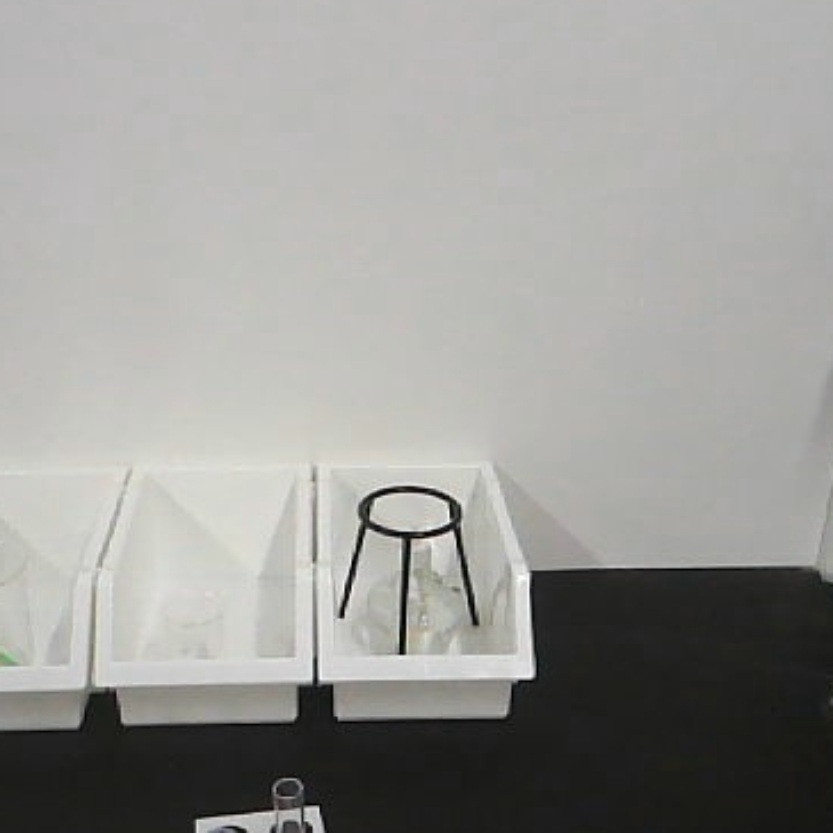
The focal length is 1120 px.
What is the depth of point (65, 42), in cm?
83.5
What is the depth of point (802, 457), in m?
1.00
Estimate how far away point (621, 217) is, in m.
0.90
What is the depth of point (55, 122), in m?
0.86
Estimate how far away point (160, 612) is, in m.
0.97
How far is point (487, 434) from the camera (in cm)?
97.3
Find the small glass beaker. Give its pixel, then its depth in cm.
(195, 617), 94.6 cm
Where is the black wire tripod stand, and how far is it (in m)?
(453, 526), 0.987 m
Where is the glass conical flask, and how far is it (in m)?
(434, 624), 0.916 m
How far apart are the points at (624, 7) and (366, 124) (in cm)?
21.0
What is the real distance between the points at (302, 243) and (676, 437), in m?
0.37
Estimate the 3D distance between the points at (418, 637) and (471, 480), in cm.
15.1
